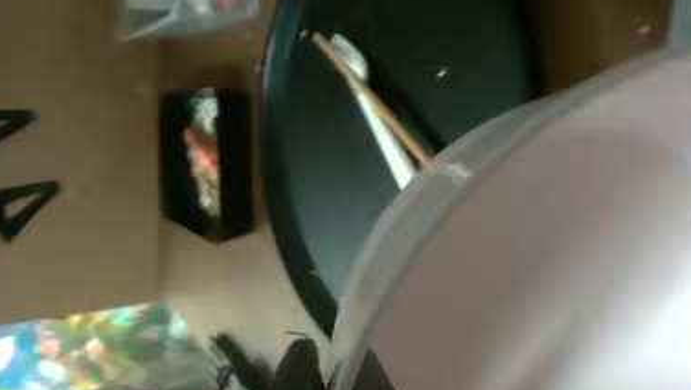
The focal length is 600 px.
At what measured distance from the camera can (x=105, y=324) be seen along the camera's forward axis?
7.281ft

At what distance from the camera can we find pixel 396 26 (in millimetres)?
436

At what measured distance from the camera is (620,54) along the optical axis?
291 mm

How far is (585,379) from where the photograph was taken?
0.423 ft

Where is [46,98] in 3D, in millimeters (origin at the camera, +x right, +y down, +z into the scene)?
(-500, -161, 972)

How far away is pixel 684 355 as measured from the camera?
130mm

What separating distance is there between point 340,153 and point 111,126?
0.67 m

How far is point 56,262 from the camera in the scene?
1033mm

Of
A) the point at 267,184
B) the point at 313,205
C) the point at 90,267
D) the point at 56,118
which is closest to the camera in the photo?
the point at 313,205

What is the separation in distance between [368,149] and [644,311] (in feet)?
1.19

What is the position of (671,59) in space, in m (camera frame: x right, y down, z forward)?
(0.051, -0.021, 0.092)

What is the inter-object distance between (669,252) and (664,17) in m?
0.19

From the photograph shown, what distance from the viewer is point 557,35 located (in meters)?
0.32

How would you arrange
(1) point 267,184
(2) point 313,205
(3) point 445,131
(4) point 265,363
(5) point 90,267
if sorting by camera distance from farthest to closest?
(5) point 90,267 > (4) point 265,363 > (1) point 267,184 > (2) point 313,205 > (3) point 445,131

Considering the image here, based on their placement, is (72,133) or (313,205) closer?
(313,205)

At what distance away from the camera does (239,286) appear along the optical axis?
76.6 cm

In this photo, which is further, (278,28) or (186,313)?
(186,313)

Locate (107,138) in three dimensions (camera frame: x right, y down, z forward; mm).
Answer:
(-420, -99, 1036)

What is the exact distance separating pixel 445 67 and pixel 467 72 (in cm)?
2.1

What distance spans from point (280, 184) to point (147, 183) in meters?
0.56

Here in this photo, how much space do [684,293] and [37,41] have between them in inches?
40.88

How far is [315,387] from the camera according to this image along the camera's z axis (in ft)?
0.25

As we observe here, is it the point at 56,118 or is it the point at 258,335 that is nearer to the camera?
the point at 258,335
